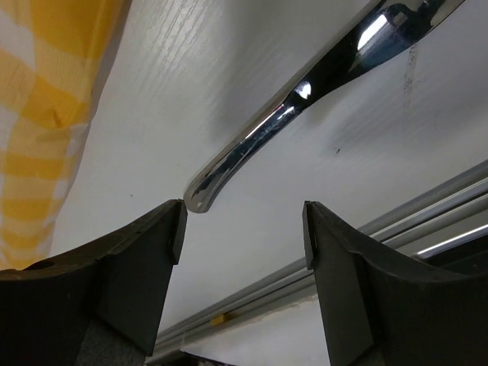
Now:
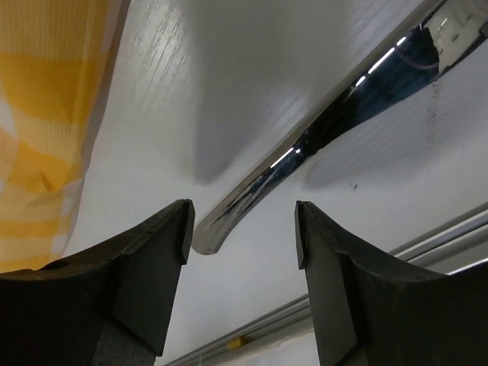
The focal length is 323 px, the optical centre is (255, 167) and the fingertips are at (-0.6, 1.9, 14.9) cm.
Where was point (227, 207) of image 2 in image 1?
[220, 162]
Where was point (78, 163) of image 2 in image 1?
[87, 102]
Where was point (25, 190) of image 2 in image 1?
[36, 125]
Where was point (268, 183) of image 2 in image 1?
[259, 139]
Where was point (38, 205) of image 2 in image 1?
[47, 142]
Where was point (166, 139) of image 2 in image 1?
[169, 89]
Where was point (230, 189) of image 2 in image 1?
[223, 143]
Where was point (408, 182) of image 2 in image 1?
[386, 150]
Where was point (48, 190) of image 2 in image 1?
[58, 127]
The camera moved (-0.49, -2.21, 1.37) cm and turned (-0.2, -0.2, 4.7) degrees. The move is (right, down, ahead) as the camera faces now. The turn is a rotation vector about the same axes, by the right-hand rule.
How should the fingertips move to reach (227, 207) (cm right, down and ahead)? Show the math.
In image 1: (220, 162)
Lens distortion: small
Corrected for the turn = (220, 162) rotated by (0.2, 0.2, -4.7) degrees = (221, 164)
Parallax in y = 164 - 207 = -43 px
Pixels from centre = 164 - 167 = -3 px
Depth = (focal length * move down - pixels from centre * move ahead) / parallax = (323 * (-2.21) - (-3) * 1.37) / (-43) = (-713.83 - (-4.11)) / (-43) = -709.72 / (-43) = 16.5 cm
Right of the camera = (x - centre x) * depth / focal length = (227 - 255) * 16.5 / 323 = -1.4 cm
Down from the camera = (y - centre y) * depth / focal length = (207 - 167) * 16.5 / 323 = 2.0 cm
Offset = (right, down, depth) - fingertips = (-1.4, 2.0, 16.5) - (-0.6, 1.9, 14.9) = (-0.8, 0.1, 1.6) cm
Between the fingers? maybe
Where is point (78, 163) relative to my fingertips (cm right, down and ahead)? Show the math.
In image 1: (87, 102)
Lens distortion: small
Corrected for the turn = (87, 102) rotated by (0.2, 0.2, -4.7) degrees = (84, 115)
Parallax in y = 115 - 163 = -48 px
Pixels from centre = 115 - 167 = -52 px
Depth = (focal length * move down - pixels from centre * move ahead) / parallax = (323 * (-2.21) - (-52) * 1.37) / (-48) = (-713.83 - (-71.24)) / (-48) = -642.59 / (-48) = 13.4 cm
Right of the camera = (x - centre x) * depth / focal length = (78 - 255) * 13.4 / 323 = -7.3 cm
Down from the camera = (y - centre y) * depth / focal length = (163 - 167) * 13.4 / 323 = -0.2 cm
Offset = (right, down, depth) - fingertips = (-7.3, -0.2, 13.4) - (-0.6, 1.9, 14.9) = (-6.7, -2.1, -1.5) cm
Between the fingers? no
